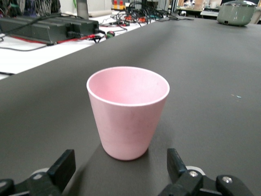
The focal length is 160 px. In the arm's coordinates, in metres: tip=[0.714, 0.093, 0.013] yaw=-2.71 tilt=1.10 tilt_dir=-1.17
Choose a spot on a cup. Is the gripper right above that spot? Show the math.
Cup: pixel (127, 112)
Where the gripper would land: (122, 159)
Offset right in the picture ≈ 0.005 m
Offset up in the picture ≈ -0.009 m (measured parallel to the ground, though from here the point appears above the landing spot)
Picture right, in the arm's axes = (cos(yaw), sin(yaw)) = (cos(-2.71), sin(-2.71)) = (-0.908, -0.418)
Picture up, in the arm's axes = (-sin(yaw), cos(yaw)) = (0.418, -0.908)
Move = offset right * picture right + offset up * picture up = 0.005 * (-0.908, -0.418) + (-0.009) * (0.418, -0.908) = (-0.008, 0.006) m
Goal = tip + move = (0.714, 0.093) + (-0.008, 0.006) = (0.706, 0.099) m
Distance to move = sqrt((-0.008)^2 + 0.006^2) = 0.010 m
Lined up (within 0.02 m)? 0.010 < 0.02, so yes
